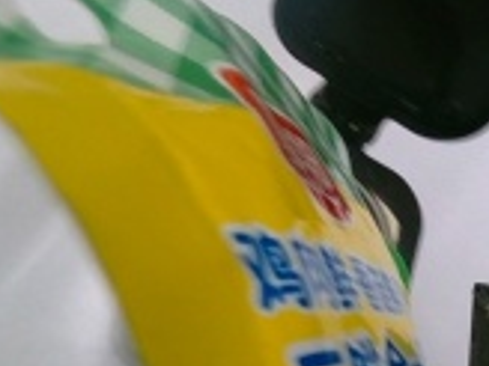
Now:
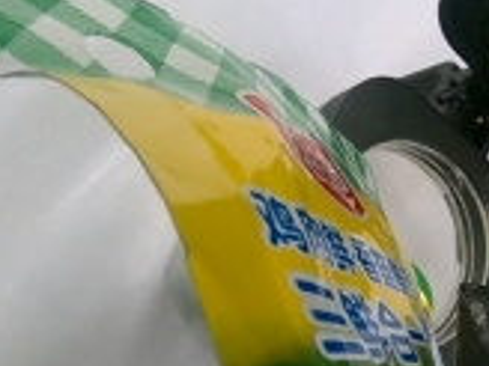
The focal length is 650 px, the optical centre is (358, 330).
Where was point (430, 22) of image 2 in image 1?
hidden
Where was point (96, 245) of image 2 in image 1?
[41, 319]
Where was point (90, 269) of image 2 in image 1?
[38, 341]
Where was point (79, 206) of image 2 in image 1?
[20, 287]
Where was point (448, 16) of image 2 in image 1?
[286, 33]
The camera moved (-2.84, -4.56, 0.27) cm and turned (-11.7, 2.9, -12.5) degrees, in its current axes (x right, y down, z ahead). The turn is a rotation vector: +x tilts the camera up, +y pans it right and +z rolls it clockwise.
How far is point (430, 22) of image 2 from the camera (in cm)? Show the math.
Same point in image 1: hidden, so can't triangulate
Depth ≈ 27.4 cm
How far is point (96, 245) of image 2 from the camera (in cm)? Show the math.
Same point in image 1: (41, 319)
Lens distortion: small
With the camera's turn undone = (41, 319) rotated by (11.7, -2.9, 12.5) degrees = (12, 105)
Disparity in y = 105 - 245 = -140 px
Pixels from centre = 105 - 330 = -225 px
Depth = (focal length × move down - pixels from centre × move ahead) / disparity = (650 × (-4.56) - (-225) × 0.27) / (-140) = (-2964 - (-60.75)) / (-140) = -2903.25 / (-140) = 20.7 cm
